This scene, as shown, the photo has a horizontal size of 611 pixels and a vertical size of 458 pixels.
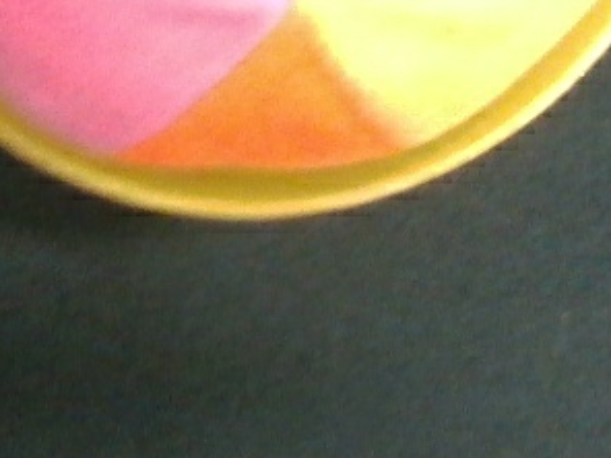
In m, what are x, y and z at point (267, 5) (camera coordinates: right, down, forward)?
(-0.004, -0.023, 0.131)

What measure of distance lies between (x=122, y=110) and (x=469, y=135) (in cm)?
4.8

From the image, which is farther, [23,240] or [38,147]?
[23,240]

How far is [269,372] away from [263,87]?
8.1 cm

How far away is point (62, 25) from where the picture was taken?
134 mm

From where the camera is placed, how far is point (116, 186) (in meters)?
0.16

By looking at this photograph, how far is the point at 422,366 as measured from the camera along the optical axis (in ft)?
0.70

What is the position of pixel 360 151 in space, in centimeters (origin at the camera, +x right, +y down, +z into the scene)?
(0.7, -1.0, 16.0)

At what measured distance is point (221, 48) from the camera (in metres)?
0.14

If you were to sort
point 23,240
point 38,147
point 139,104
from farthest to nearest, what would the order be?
point 23,240, point 38,147, point 139,104

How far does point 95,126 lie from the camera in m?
0.15

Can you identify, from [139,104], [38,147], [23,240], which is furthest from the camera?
[23,240]

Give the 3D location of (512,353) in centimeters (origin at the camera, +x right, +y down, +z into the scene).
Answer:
(3.5, 2.1, 21.5)

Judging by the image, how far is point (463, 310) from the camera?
0.703 ft

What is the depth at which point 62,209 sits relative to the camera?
21.0 cm

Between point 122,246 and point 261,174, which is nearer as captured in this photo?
point 261,174

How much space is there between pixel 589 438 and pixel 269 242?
63 millimetres

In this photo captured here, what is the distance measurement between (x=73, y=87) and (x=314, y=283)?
0.260ft

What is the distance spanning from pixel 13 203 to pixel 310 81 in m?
0.09

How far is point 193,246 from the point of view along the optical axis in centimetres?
21.1

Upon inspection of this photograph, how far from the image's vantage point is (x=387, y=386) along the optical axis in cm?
21.3

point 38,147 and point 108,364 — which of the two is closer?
point 38,147

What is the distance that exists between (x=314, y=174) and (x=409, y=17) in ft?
0.11
